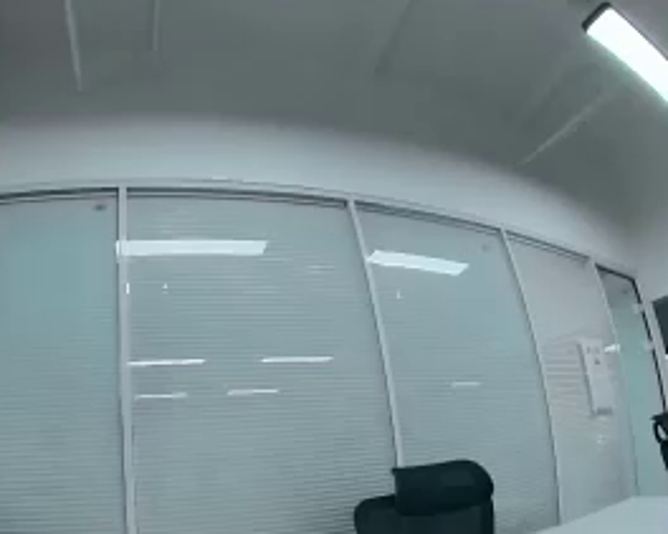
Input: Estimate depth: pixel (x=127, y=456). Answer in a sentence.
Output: In camera coordinates, pixel (x=127, y=456) has a depth of 39.8 in.
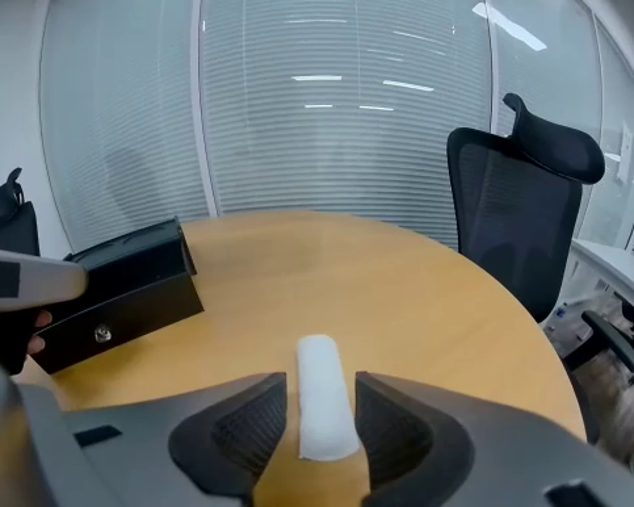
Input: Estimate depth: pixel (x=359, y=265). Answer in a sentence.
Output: In camera coordinates, pixel (x=359, y=265) has a depth of 12.0 in.
